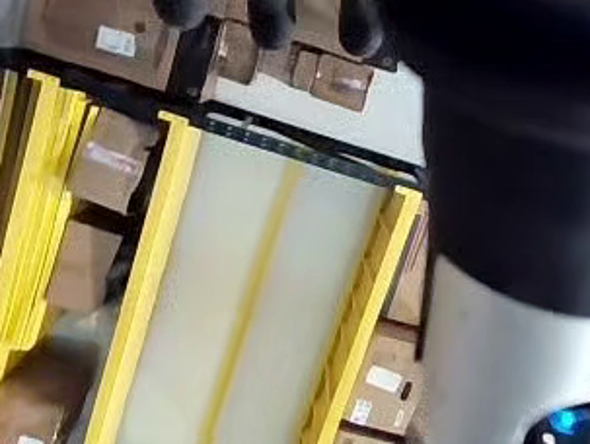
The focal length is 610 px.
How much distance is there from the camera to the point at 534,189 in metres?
0.10

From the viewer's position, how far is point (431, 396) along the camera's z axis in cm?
15.2

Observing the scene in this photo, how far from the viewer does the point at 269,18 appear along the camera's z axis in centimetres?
21.5

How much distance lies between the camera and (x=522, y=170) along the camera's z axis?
10.2 centimetres

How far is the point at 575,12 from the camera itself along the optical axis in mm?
83

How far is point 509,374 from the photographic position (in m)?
0.13

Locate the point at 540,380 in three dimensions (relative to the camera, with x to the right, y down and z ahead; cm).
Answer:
(5.1, 3.3, 12.6)

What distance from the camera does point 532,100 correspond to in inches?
3.61

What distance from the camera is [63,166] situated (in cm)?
159.9

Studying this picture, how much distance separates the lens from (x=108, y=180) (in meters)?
1.60
